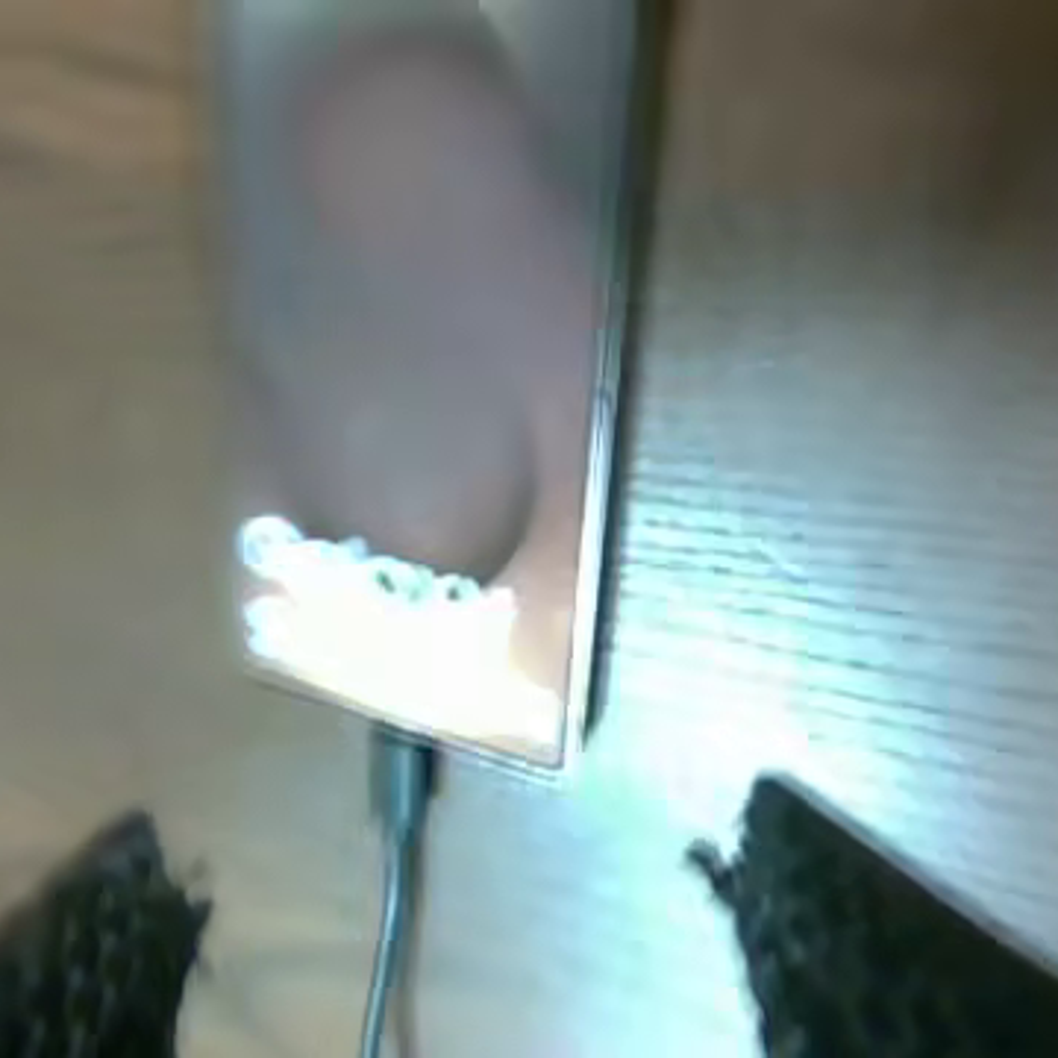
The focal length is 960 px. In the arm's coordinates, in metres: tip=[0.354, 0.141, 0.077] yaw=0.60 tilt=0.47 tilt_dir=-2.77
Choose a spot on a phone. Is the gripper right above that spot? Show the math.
Phone: pixel (407, 351)
Where the gripper would land: (650, 573)
Offset right in the image ~ -0.046 m
Offset up in the image ~ 0.037 m
Image right, in the arm's axes = (cos(yaw), sin(yaw)) = (cos(0.60), sin(0.60)) = (0.825, 0.565)
Image up, in the arm's axes = (-sin(yaw), cos(yaw)) = (-0.565, 0.825)
Move = offset right * image right + offset up * image up = -0.046 * (0.825, 0.565) + 0.037 * (-0.565, 0.825) = (-0.059, 0.005) m
New position = tip + move = (0.354, 0.141) + (-0.059, 0.005) = (0.295, 0.146) m
Distance to move = sqrt((-0.059)**2 + 0.005**2) = 0.059 m
Lined up (within 0.02 m)? 0.059 >= 0.02, so no
